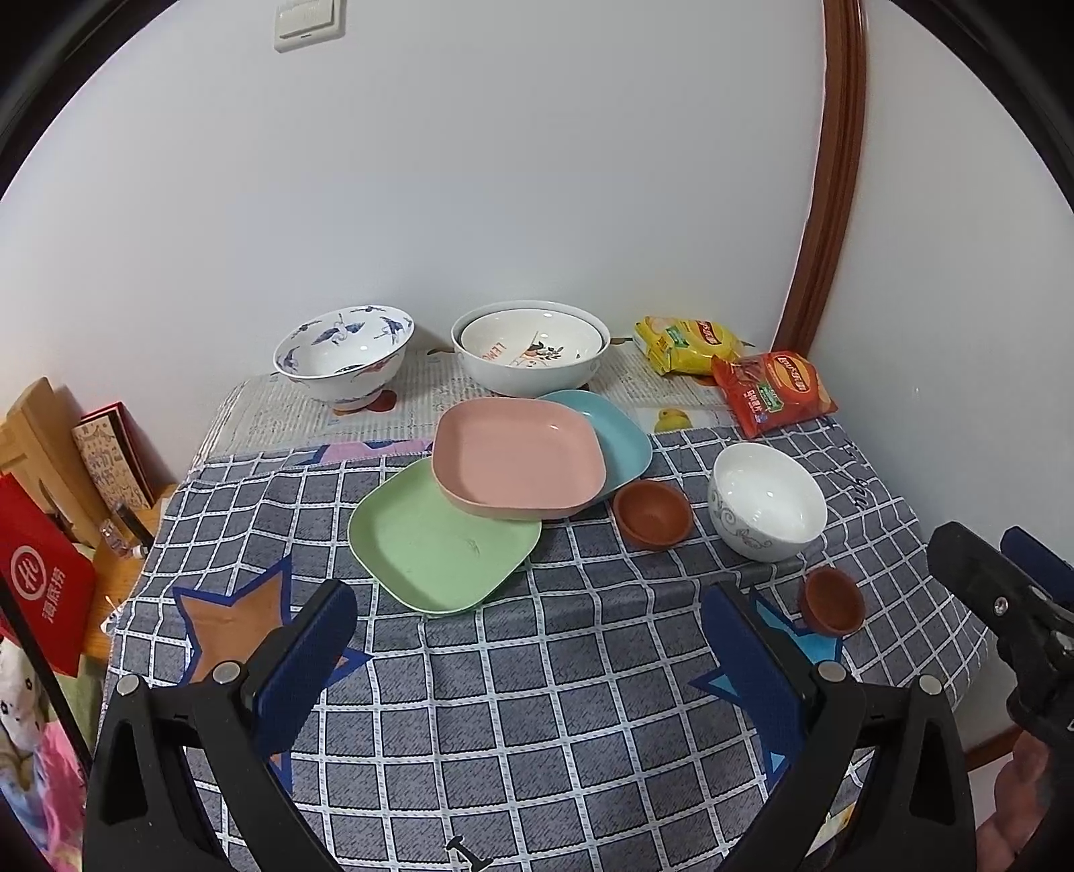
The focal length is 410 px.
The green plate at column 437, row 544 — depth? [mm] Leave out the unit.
344

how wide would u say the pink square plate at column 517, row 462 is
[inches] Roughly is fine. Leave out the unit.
6

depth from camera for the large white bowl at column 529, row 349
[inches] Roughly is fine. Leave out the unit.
22

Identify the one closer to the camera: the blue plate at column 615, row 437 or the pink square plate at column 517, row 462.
pink square plate

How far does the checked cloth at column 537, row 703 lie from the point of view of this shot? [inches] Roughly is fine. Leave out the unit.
10

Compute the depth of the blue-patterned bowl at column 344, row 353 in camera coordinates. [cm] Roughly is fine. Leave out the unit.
52

